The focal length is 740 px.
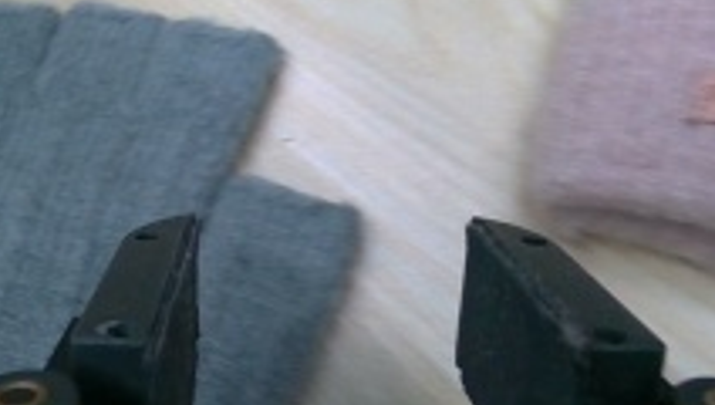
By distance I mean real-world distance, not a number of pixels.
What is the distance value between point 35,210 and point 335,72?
0.068 m

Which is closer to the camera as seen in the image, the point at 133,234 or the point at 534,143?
the point at 133,234

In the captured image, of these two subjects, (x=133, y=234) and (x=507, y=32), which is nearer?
(x=133, y=234)

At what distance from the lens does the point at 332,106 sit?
0.151 meters

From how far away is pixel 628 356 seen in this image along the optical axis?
0.229 ft

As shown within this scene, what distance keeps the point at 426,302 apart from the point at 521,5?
7.0cm

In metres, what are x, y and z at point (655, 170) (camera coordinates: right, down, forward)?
(0.047, -0.005, 0.124)

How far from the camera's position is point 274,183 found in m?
0.142

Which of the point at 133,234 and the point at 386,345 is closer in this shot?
the point at 133,234

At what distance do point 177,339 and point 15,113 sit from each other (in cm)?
9.0

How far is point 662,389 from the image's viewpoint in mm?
71

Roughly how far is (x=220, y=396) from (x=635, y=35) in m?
0.096

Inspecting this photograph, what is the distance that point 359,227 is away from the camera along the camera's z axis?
13.9cm

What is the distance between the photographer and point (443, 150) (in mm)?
146

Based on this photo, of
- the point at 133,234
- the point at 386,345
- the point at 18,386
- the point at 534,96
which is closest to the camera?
the point at 18,386

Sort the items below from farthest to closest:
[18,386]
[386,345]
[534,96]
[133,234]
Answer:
1. [534,96]
2. [386,345]
3. [133,234]
4. [18,386]

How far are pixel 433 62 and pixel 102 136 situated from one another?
0.229ft

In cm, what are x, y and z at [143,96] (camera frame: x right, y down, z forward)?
(-4.5, -2.2, 14.9)

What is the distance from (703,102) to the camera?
12.8 cm

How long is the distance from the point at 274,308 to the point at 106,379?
63mm

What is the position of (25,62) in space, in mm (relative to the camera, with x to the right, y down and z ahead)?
(-71, -30, 149)

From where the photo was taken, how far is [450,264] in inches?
5.35

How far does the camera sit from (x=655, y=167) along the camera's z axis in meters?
0.125
